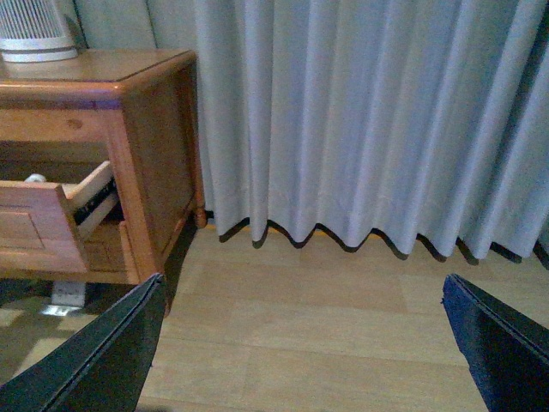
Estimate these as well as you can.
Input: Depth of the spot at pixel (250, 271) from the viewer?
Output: The camera is 897 mm from the spot at pixel (250, 271).
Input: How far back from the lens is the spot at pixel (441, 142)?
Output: The depth is 754 mm.
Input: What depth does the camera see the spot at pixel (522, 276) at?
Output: It's roughly 896 mm from the lens.
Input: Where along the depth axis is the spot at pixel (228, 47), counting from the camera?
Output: Depth: 758 mm.
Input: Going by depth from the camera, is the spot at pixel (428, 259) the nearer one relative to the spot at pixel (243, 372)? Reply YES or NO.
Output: NO
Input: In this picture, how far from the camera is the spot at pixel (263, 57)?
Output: I'd say 724 mm.
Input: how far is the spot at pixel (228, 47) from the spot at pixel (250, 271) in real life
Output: roughly 543 mm
